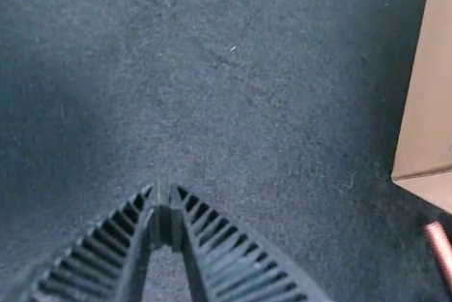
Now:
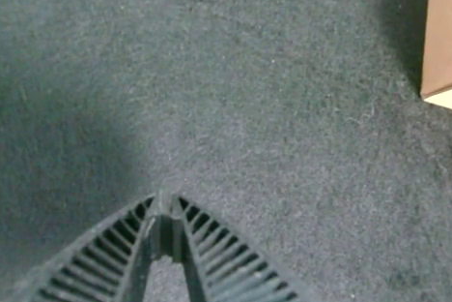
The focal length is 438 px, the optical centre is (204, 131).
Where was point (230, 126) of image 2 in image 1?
[234, 174]
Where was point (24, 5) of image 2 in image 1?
[77, 35]
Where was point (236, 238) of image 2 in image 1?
on the gripper
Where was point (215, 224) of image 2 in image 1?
on the gripper
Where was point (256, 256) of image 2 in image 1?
on the gripper
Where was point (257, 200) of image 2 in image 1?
hidden
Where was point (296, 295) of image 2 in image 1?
on the gripper
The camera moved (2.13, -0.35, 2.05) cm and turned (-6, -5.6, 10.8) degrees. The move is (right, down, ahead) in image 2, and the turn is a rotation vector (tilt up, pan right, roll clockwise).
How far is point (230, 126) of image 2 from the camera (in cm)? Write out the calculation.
In image 1: (234, 174)
Lens distortion: small
Corrected for the turn = (234, 174) rotated by (6, 5.6, -10.8) degrees = (280, 118)
Shift in x = 280 − 230 = 50 px
Pixels from centre = 280 − 204 = 76 px
Depth = (focal length × move right − pixels from centre × move ahead) ÷ shift = (438 × 2.13 − 76 × 2.05) ÷ 50 = (932.94 − 155.8) ÷ 50 = 777.14 ÷ 50 = 15.5 cm
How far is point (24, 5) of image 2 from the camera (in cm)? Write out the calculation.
In image 1: (77, 35)
Lens distortion: small
Corrected for the turn = (77, 35) rotated by (6, 5.6, -10.8) degrees = (100, 11)
Shift in x = 100 − 24 = 76 px
Pixels from centre = 100 − 204 = -104 px
Depth = (focal length × move right − pixels from centre × move ahead) ÷ shift = (438 × 2.13 − (-104) × 2.05) ÷ 76 = (932.94 − (-213.2)) ÷ 76 = 1146.14 ÷ 76 = 15.1 cm
